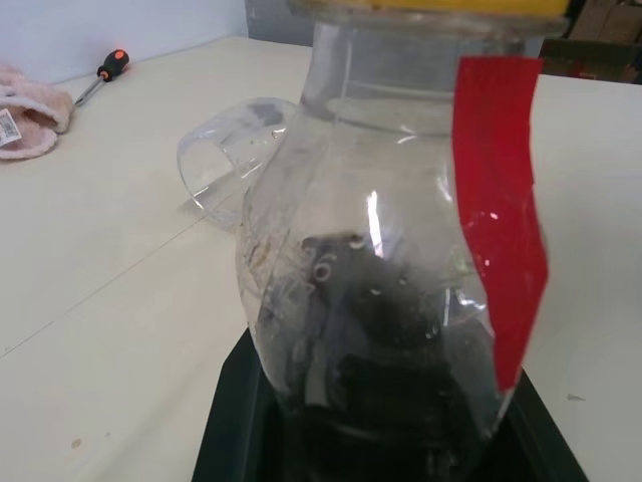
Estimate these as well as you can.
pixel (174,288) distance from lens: 21.1 centimeters
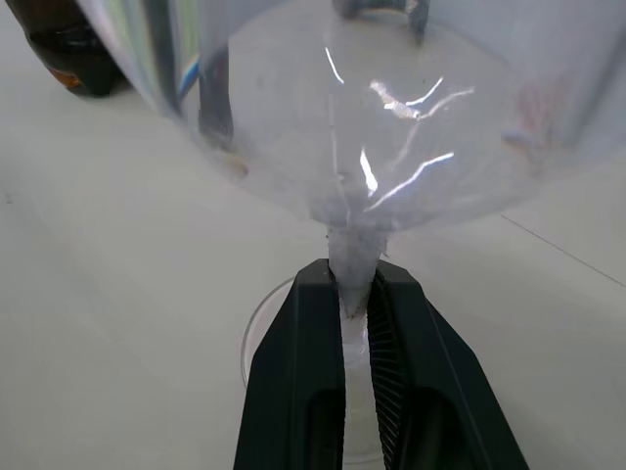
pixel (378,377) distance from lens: 7.4 centimeters
